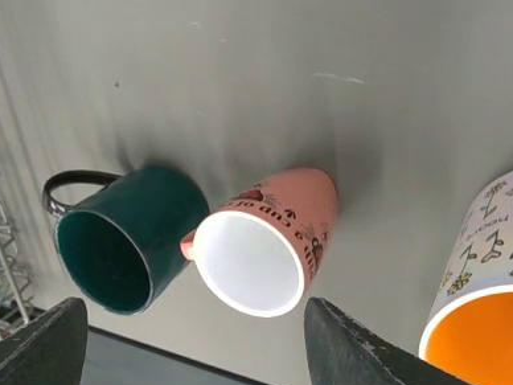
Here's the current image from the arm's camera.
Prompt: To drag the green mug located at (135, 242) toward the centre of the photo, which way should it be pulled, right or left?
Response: Right

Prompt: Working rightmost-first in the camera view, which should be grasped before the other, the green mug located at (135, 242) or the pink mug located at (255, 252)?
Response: The pink mug

